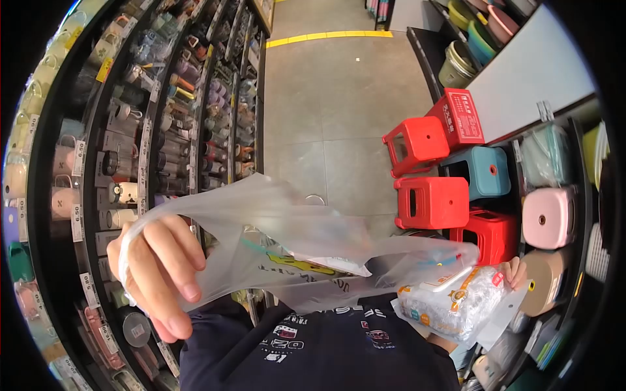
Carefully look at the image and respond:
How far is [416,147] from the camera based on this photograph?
1073 mm

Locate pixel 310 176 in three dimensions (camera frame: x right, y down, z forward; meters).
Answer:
(0.000, -0.213, 1.576)

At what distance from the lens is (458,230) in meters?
1.086

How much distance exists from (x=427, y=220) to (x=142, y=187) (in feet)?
4.165

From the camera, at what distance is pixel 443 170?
4.455ft

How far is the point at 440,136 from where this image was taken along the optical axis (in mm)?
1026

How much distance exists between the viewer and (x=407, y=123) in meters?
1.050

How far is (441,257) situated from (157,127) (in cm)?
88.0

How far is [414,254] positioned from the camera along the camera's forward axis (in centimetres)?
32.8

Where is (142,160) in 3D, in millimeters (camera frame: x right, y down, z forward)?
(-543, -138, 470)

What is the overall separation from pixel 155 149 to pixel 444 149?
4.921 ft

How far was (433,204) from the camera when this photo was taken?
90.2 cm

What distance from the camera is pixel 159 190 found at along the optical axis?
58.9 cm

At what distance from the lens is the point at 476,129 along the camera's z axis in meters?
0.865

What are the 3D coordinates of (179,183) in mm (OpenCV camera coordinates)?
(-560, -87, 726)

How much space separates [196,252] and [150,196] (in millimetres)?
626
